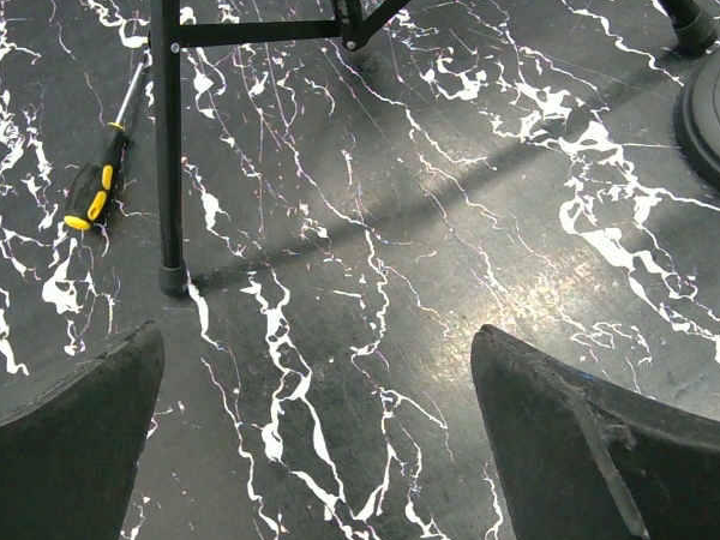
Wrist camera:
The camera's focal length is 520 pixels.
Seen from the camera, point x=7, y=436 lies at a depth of 7 cm.
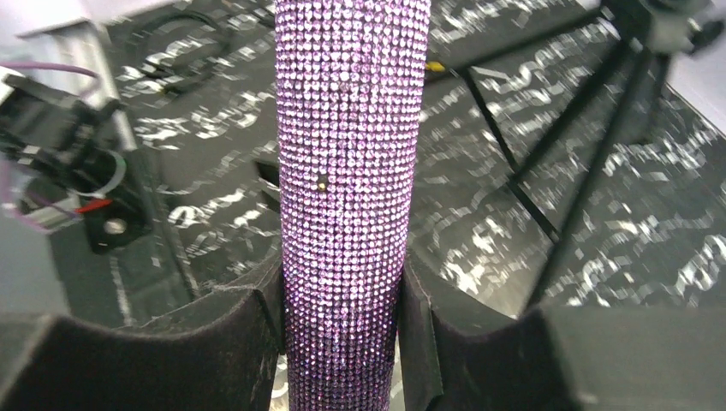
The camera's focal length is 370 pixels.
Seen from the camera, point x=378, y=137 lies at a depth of 9 cm.
